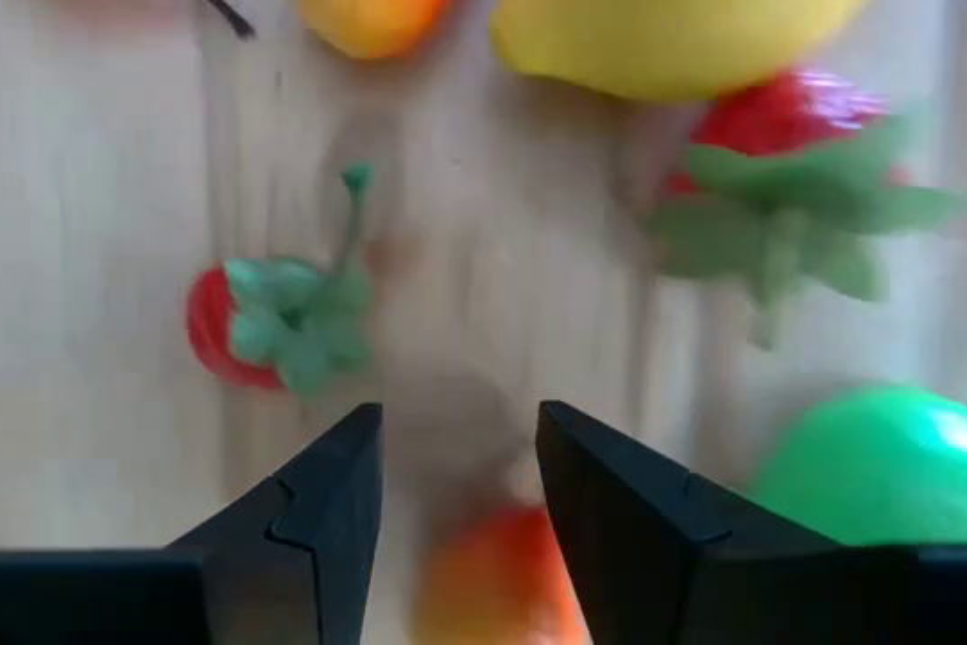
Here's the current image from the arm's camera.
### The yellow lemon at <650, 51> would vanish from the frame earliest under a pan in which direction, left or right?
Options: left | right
left

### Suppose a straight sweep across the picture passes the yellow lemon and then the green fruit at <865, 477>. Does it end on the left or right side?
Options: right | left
right

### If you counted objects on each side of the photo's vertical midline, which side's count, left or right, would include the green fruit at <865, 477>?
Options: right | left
right

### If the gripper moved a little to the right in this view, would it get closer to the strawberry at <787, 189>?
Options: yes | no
yes

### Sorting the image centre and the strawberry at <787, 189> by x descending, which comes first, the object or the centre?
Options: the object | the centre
the object

